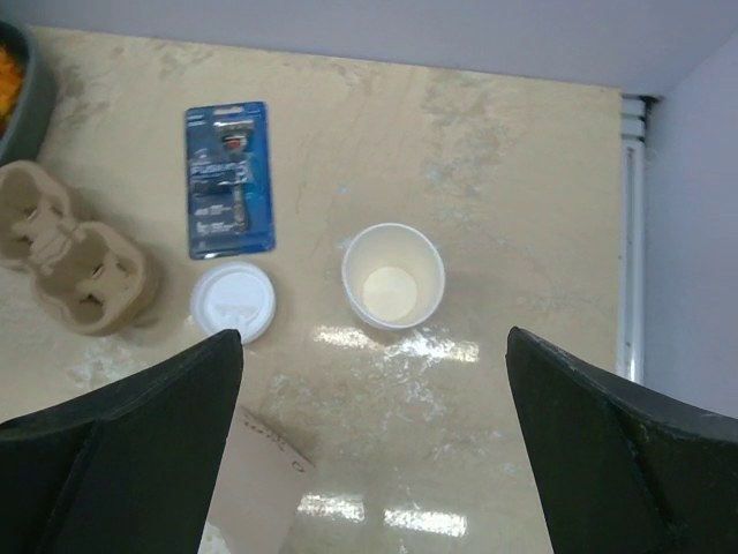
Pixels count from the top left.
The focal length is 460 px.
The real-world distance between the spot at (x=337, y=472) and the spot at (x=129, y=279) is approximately 31 cm.
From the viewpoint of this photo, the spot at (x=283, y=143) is 56 cm away.
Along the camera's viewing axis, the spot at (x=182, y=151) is 56 cm out.
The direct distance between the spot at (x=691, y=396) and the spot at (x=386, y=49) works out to 53 cm.
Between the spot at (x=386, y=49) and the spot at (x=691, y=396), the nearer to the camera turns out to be the spot at (x=691, y=396).
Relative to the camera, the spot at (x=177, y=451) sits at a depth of 10 cm.
